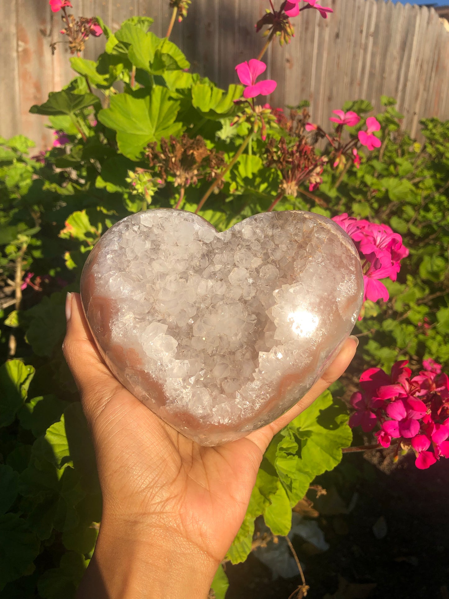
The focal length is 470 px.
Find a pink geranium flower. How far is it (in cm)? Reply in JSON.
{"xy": [375, 253], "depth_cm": 33.6}
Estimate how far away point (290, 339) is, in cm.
27.8
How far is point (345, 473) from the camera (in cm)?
49.9
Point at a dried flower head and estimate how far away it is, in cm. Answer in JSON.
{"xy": [184, 160], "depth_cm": 38.4}
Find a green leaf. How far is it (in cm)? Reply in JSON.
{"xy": [141, 120], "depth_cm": 44.9}
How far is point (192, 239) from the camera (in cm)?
30.2
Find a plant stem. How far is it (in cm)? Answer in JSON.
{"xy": [17, 296], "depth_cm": 53.0}
